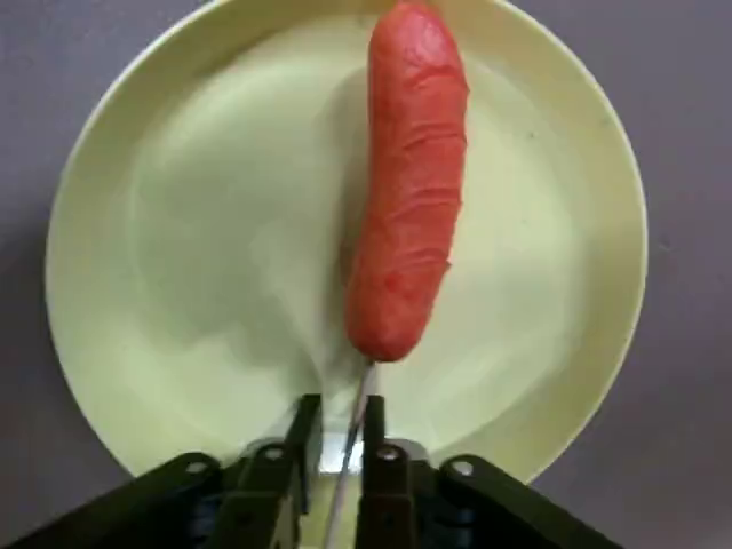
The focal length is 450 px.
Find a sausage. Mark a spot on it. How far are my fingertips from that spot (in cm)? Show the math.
Where the fingertips would meet: at (344, 424), depth ≈ 15.6 cm
Sausage: at (412, 183), depth ≈ 11.4 cm
Ahead = object depth - fingertip depth = 11.4 - 15.6 = -4.2 cm
Right of the fingertips ≈ 2.0 cm
Down from the fingertips ≈ -7.6 cm
Total distance = √(ahead² + right² + down²) = √((-4.2)² + 2.0² + (-7.6)²) = 8.9 cm
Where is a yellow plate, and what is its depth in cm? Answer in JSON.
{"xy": [205, 228], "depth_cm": 13.6}
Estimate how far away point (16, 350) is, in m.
0.137
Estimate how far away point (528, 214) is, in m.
0.155
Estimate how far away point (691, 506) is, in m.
0.213
